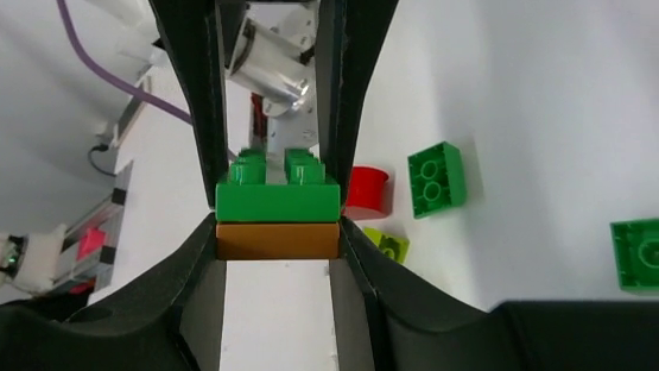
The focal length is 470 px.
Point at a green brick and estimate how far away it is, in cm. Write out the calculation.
Location: (436, 170)
Opposite edges: (432, 146), (440, 211)
Apparent size = √((440 − 432)² + (211 − 146)²) = 65 px
Real size ≈ 4.5 cm
Depth = focal length × real size ÷ apparent size = 470 × 4.5 ÷ 65 = 32.5 cm
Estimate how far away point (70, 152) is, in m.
1.366
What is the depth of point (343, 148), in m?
0.142
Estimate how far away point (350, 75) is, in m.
0.132
